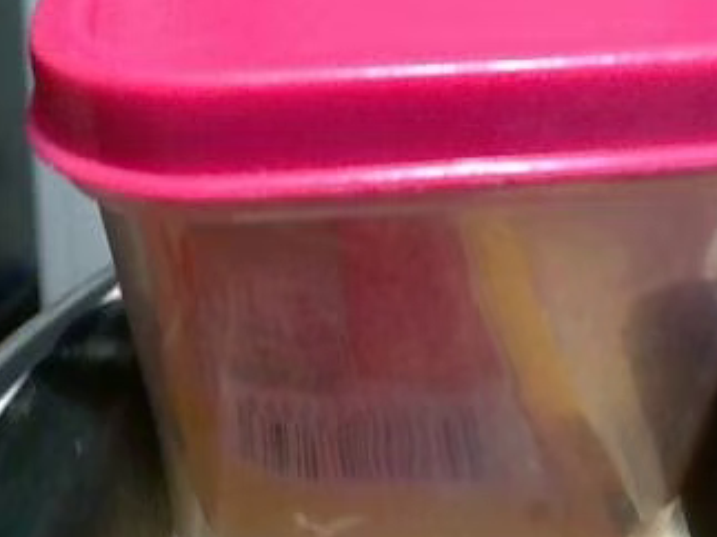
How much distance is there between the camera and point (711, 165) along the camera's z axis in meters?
0.059

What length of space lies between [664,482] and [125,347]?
0.051 metres

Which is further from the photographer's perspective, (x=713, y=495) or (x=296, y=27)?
(x=713, y=495)

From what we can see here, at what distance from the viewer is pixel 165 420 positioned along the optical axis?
76mm

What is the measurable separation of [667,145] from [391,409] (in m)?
0.031

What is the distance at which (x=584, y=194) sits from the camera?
0.061 meters

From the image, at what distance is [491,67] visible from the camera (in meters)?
0.055

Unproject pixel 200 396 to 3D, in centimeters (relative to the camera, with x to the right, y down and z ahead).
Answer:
(-1.2, 1.0, 7.2)

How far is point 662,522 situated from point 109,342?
5.6 centimetres

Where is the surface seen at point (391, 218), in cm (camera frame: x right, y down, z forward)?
(0.2, -0.3, 6.3)

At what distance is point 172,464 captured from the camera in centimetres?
8.0

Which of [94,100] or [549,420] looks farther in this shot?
[549,420]

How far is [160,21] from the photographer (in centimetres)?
6.4

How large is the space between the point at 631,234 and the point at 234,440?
0.118 feet

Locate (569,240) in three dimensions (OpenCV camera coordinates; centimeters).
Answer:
(1.5, -0.2, 6.6)

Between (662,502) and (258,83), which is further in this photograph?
(662,502)

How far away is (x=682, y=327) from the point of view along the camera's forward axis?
0.237ft

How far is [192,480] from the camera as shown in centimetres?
8.0

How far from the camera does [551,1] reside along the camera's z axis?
0.218 ft

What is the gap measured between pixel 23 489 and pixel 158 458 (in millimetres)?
20
